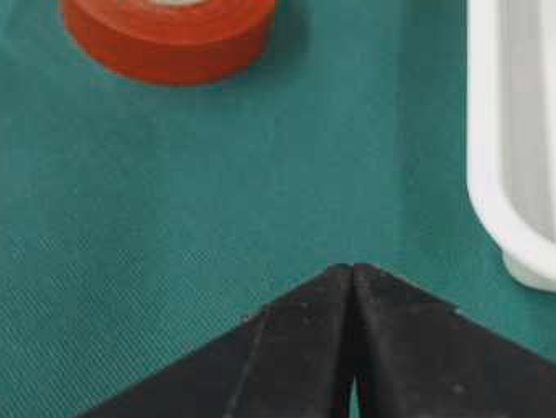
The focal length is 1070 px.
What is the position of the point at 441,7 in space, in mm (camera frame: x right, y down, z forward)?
(60, -74, 394)

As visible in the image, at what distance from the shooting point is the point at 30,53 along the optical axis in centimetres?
34.7

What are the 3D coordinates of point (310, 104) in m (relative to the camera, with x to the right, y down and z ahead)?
(0.011, -0.034, 0.353)

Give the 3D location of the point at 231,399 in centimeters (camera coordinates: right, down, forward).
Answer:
(-0.4, 1.7, 9.3)

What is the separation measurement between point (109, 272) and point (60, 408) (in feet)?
0.146

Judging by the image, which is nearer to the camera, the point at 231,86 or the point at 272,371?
the point at 272,371

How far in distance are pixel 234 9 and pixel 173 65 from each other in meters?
0.028

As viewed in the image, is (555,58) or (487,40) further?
(555,58)

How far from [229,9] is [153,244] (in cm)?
8.7

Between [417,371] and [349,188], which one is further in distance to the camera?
[349,188]

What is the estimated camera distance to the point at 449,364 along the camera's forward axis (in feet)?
0.329

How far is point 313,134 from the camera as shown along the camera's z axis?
346mm

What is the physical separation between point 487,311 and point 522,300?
1.3cm

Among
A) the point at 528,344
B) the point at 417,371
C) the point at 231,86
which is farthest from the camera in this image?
the point at 231,86

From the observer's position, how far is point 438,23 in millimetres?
389

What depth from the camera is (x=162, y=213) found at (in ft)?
1.038

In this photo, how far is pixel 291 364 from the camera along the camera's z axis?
0.103 metres

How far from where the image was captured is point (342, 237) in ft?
1.054

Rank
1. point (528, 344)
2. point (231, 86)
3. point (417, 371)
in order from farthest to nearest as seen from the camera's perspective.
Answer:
point (231, 86) > point (528, 344) > point (417, 371)

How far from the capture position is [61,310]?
29.1 cm

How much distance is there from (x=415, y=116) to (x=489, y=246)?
5.5cm

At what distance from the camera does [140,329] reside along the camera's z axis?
291 millimetres

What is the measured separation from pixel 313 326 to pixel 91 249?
0.197m
